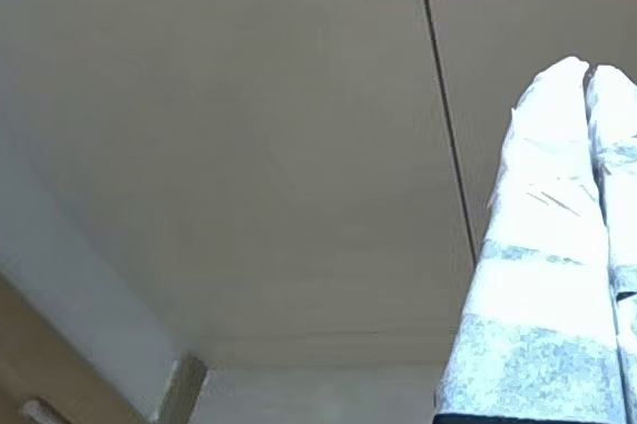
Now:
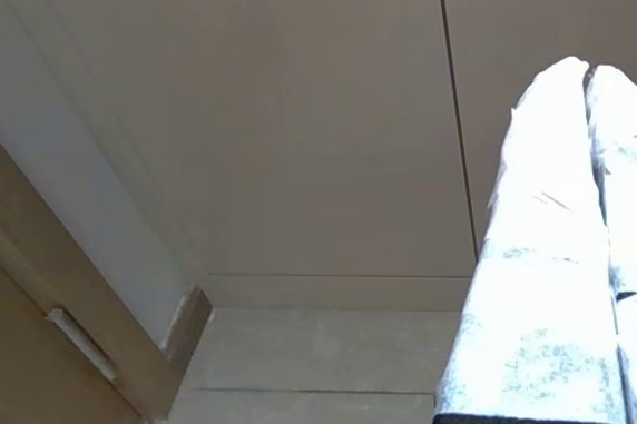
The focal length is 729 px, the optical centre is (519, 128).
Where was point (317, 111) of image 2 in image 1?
[308, 174]
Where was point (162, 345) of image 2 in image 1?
[152, 418]
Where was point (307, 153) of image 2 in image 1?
[299, 215]
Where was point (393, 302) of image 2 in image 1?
[398, 358]
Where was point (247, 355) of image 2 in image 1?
[245, 421]
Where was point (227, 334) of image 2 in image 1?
[224, 398]
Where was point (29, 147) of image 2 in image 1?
out of view
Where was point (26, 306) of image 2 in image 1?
out of view
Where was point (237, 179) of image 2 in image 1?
[226, 244]
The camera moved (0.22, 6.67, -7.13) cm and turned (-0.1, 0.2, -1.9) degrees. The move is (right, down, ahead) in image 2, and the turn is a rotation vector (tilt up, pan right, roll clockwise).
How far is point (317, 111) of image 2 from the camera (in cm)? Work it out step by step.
Same point in image 1: (308, 174)
Lens distortion: small
Corrected for the turn = (308, 174) rotated by (0.1, -0.2, 1.9) degrees = (304, 166)
Disparity in y = 166 - 111 = 55 px
Pixels from centre = 166 - 128 = 38 px
Depth = (focal length · move down - pixels from centre · move ahead) / disparity = (729 · 6.67 - 38 · (-7.13)) / 55 = (4862.43 - (-270.94)) / 55 = 5133.37 / 55 = 93.3 cm
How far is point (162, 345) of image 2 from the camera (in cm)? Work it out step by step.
Same point in image 1: (152, 418)
Lens distortion: small
Corrected for the turn = (152, 418) rotated by (0.1, -0.2, 1.9) degrees = (140, 405)
Disparity in y = 405 - 345 = 60 px
Pixels from centre = 405 - 128 = 277 px
Depth = (focal length · move down - pixels from centre · move ahead) / disparity = (729 · 6.67 - 277 · (-7.13)) / 60 = (4862.43 - (-1975.01)) / 60 = 6837.44 / 60 = 114.0 cm
